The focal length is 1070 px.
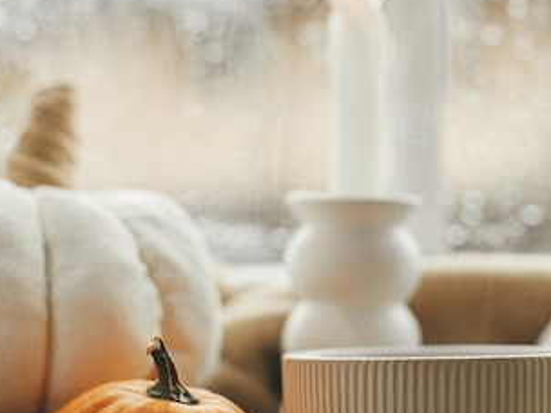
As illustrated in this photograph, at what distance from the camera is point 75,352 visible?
627 mm

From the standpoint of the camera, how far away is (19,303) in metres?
0.62

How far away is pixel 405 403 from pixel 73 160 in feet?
1.24

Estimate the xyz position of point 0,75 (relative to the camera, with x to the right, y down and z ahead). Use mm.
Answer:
(-328, -157, 1317)

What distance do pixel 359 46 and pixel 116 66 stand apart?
0.55 m

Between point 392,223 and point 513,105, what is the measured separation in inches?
21.5

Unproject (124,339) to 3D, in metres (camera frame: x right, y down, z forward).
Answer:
(-0.09, 0.08, 0.63)

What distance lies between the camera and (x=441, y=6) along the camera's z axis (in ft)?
4.31

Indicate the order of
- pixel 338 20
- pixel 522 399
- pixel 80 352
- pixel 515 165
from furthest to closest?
1. pixel 515 165
2. pixel 338 20
3. pixel 80 352
4. pixel 522 399

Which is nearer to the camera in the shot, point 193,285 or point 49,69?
point 193,285

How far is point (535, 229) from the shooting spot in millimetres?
1275

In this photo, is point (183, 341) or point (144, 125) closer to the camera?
point (183, 341)

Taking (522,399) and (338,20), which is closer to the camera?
(522,399)

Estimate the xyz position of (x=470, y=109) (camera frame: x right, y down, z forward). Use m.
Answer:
(0.24, -0.12, 1.30)

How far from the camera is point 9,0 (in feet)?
4.36

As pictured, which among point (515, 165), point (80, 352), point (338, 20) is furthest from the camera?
point (515, 165)

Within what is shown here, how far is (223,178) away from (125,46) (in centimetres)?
20

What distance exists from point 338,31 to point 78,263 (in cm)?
32

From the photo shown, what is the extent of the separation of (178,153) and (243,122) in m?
0.09

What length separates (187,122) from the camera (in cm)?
132

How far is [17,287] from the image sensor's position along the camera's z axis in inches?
24.5

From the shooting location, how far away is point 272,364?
887 mm

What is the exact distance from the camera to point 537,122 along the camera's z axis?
128cm
